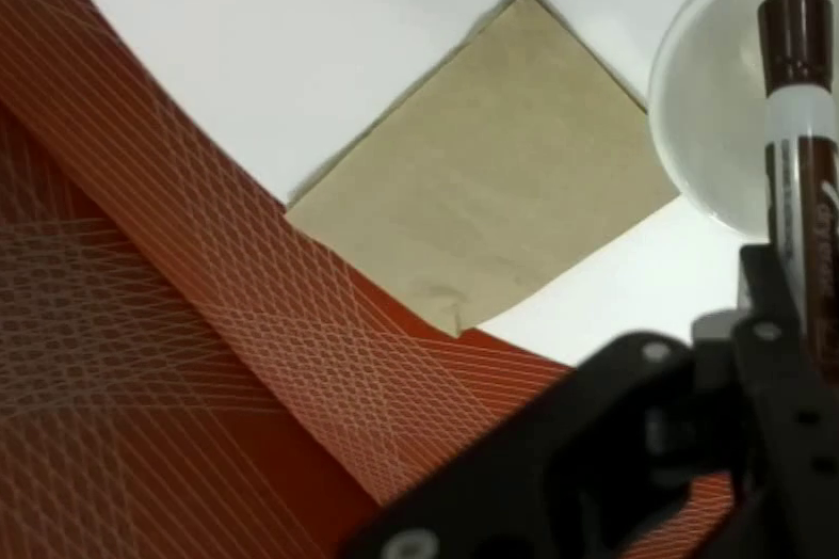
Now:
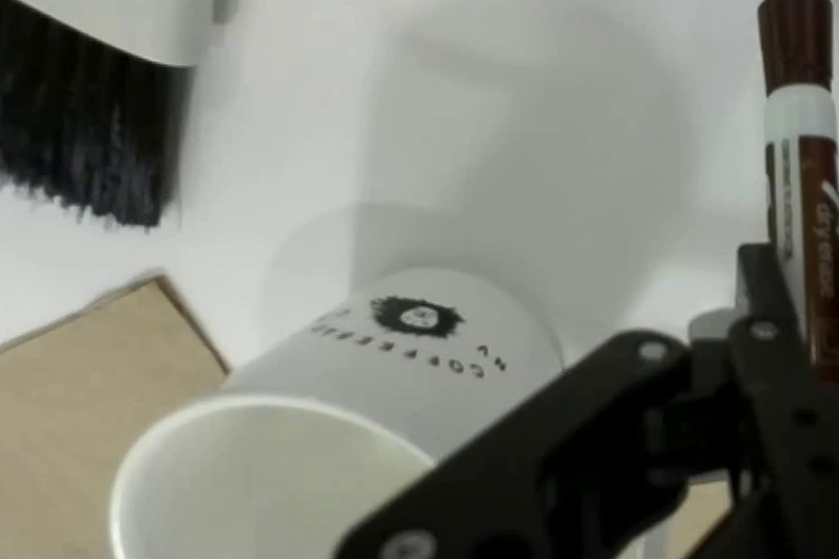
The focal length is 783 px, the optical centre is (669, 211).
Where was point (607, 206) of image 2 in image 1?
out of view
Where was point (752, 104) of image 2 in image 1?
out of view
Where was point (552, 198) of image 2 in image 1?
out of view
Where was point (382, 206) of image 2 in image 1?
out of view
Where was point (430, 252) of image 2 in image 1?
out of view
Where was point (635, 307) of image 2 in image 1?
out of view
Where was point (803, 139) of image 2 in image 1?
moved
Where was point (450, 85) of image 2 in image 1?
out of view
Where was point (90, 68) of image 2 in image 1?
out of view
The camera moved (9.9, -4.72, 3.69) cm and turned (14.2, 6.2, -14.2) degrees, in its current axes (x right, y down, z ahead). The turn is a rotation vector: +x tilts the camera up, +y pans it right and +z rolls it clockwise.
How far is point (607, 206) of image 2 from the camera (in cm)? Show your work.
Same point in image 1: out of view, so can't triangulate
Estimated depth ≈ 23.4 cm
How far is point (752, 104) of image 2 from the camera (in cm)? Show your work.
Same point in image 1: out of view, so can't triangulate
Estimated depth ≈ 21.7 cm
